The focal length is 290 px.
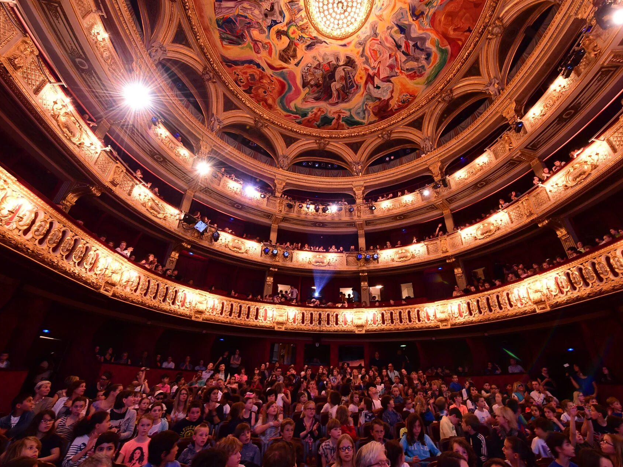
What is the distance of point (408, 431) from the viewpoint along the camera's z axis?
4288mm

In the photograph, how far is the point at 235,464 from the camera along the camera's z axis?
122 inches

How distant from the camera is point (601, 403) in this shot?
8866 millimetres

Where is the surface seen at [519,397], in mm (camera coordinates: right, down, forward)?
(6031, 4747, 8142)

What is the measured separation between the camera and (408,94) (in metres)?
19.2

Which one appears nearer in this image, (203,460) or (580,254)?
(203,460)

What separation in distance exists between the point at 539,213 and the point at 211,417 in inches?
526

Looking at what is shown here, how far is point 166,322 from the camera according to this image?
13.1m

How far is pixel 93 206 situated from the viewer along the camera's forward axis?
12.4 meters

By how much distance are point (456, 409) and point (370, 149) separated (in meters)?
19.4

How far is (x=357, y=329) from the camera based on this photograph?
15237mm

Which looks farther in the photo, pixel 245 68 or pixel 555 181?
pixel 245 68

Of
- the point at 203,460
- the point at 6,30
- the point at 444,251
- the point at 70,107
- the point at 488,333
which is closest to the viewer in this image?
the point at 203,460

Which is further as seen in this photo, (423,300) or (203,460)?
(423,300)

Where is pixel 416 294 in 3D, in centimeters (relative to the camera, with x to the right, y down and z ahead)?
(647, 370, 1745)

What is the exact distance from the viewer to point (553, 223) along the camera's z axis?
1135 centimetres

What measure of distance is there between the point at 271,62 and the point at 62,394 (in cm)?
1840

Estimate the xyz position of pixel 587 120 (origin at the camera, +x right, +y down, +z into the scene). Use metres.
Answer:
(11.00, -4.50, 11.04)

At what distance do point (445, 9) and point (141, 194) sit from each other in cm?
1771

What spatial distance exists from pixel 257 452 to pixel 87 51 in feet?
40.7

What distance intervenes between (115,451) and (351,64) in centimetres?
2073

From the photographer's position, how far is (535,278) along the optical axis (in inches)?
407

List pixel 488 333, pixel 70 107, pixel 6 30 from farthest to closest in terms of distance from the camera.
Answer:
pixel 488 333 > pixel 70 107 > pixel 6 30
